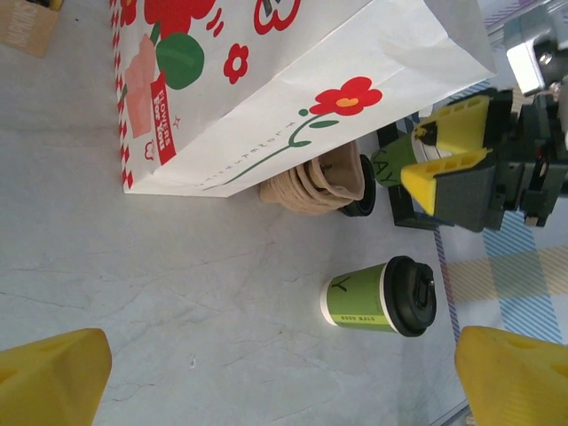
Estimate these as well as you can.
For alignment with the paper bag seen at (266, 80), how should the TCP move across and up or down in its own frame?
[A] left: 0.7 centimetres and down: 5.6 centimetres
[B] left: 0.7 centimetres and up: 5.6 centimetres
B
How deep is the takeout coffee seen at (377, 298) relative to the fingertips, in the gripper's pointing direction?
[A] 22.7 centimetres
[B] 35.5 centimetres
A
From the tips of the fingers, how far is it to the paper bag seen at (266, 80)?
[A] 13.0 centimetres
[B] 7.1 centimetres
A
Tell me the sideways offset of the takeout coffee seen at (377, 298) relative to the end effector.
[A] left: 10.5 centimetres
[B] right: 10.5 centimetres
B
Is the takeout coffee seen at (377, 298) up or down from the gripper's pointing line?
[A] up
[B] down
B
